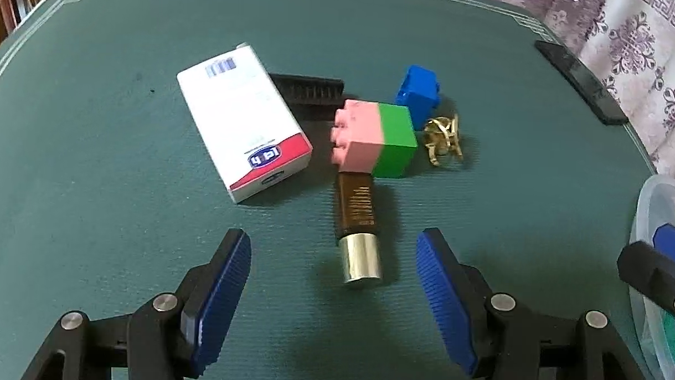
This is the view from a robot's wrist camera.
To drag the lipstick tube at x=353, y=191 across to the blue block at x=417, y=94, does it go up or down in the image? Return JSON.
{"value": "up"}
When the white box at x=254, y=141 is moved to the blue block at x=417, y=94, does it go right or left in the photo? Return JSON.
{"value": "right"}
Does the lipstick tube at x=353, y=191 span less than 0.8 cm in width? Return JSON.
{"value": false}
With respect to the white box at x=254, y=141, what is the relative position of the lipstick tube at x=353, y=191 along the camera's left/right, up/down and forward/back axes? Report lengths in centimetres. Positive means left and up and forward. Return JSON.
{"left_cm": -4.9, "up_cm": -2.5, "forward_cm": 0.4}
